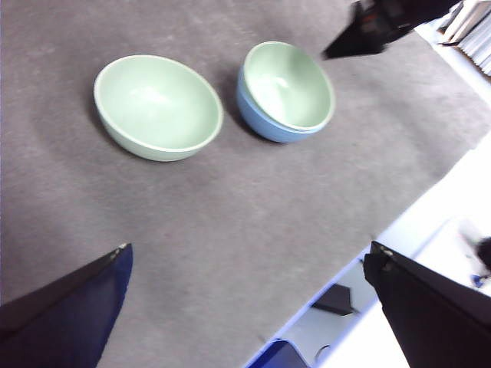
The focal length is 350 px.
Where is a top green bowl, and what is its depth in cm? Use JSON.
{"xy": [287, 84], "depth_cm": 54.2}
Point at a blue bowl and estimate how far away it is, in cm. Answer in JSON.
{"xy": [266, 126], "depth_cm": 45.7}
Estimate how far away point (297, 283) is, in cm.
40.0
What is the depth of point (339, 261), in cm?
43.9
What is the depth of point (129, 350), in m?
0.302
